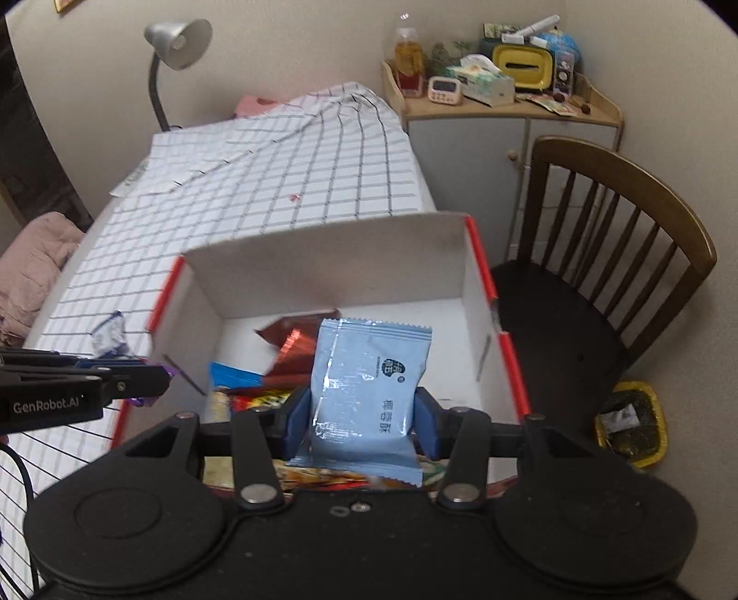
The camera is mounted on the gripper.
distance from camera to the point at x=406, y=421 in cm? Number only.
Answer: 13.1
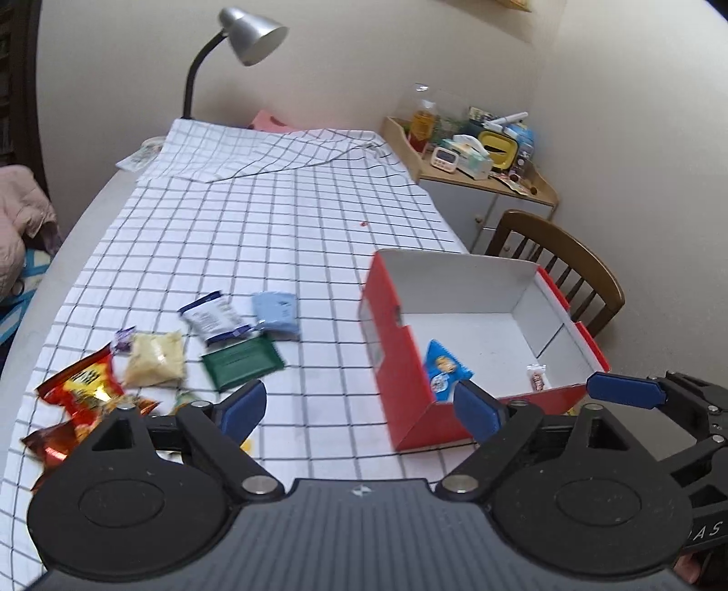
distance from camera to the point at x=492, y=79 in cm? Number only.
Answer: 101.6
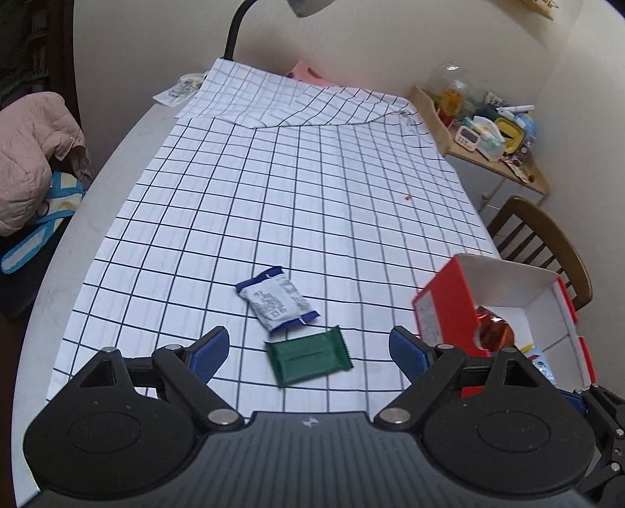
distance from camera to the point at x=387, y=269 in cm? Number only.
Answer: 43.0
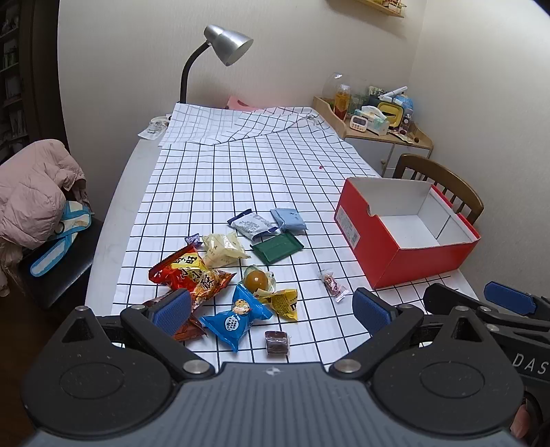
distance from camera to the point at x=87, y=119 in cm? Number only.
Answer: 91.8
